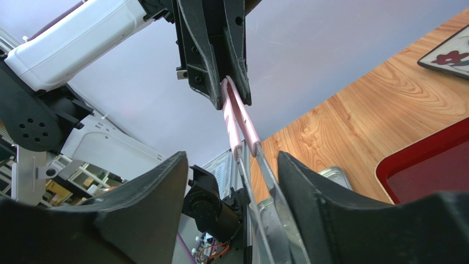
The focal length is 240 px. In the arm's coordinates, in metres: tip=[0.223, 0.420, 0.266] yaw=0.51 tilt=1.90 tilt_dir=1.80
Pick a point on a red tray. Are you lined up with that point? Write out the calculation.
Red tray: pixel (425, 169)
Going straight down, the gripper lands: below the image
Gap right in the image ≈ 0.134 m
Gap up in the image ≈ 0.129 m
Image right, in the arm's axes = (cos(yaw), sin(yaw)) = (cos(0.51), sin(0.51)) = (0.873, 0.488)
Image up, in the arm's axes = (-sin(yaw), cos(yaw)) = (-0.488, 0.873)
Move = gap right · image right + gap up · image up = 0.134 · (0.873, 0.488) + 0.129 · (-0.488, 0.873) = (0.054, 0.178) m
Goal = tip + move = (0.223, 0.420) + (0.054, 0.178) = (0.277, 0.598) m
Length of the move = √(0.054² + 0.178²) = 0.186 m
Lined up (within 0.02 m)? 0.186 ≥ 0.02, so no
